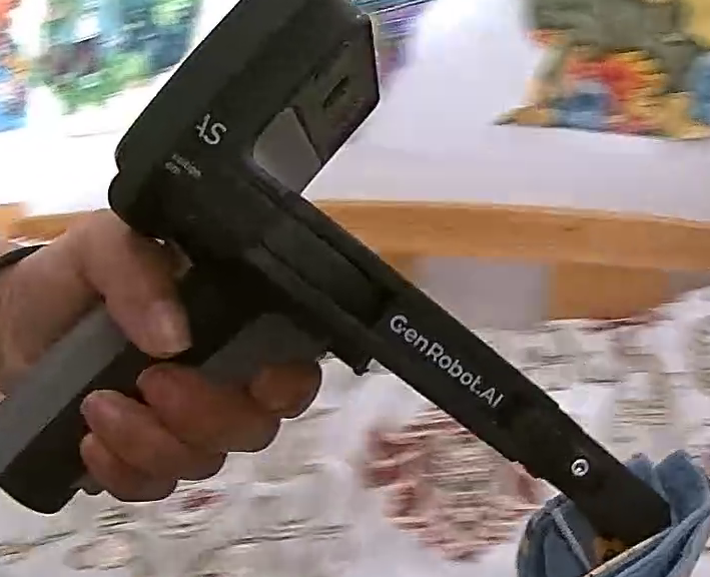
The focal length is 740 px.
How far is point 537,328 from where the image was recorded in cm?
72.9

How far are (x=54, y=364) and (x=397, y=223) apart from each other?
596mm

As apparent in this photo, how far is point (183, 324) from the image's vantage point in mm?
197

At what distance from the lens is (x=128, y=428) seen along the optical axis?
0.203 meters

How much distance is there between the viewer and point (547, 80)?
0.790 metres

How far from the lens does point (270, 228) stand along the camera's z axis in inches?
7.11

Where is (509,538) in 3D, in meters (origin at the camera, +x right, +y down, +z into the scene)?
(0.098, 0.161, 0.458)

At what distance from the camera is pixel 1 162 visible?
954 millimetres

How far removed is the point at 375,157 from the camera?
845 millimetres

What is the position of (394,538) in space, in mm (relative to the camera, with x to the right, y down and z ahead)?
(23, 162, 471)

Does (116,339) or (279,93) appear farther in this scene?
(116,339)

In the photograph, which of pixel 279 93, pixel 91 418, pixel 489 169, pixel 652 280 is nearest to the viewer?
pixel 279 93

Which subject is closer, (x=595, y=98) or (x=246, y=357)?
(x=246, y=357)

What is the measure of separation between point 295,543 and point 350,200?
42.5cm

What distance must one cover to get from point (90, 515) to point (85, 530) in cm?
1.5

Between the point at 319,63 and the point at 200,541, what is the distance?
37.4cm

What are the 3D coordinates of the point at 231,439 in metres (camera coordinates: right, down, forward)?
(-0.036, 0.041, 0.210)

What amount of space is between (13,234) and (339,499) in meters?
0.616

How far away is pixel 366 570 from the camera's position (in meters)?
0.450

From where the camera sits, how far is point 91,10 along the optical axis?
2.937 ft

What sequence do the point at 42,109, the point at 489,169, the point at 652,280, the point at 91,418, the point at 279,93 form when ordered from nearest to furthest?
1. the point at 279,93
2. the point at 91,418
3. the point at 652,280
4. the point at 489,169
5. the point at 42,109

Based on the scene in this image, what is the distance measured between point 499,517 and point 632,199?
1.486 feet

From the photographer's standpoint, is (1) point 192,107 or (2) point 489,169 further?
(2) point 489,169
